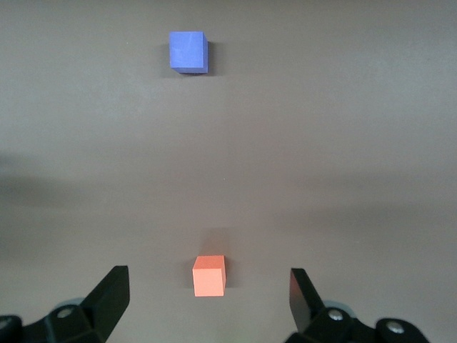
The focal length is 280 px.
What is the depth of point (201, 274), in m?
0.571
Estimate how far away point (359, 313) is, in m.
0.634
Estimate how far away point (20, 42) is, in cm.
55.0
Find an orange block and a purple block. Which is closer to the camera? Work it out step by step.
Orange block: pixel (209, 276), depth ≈ 57.1 cm
Purple block: pixel (188, 52), depth ≈ 49.0 cm
Depths: 49.0 < 57.1
Closer to the camera: purple block
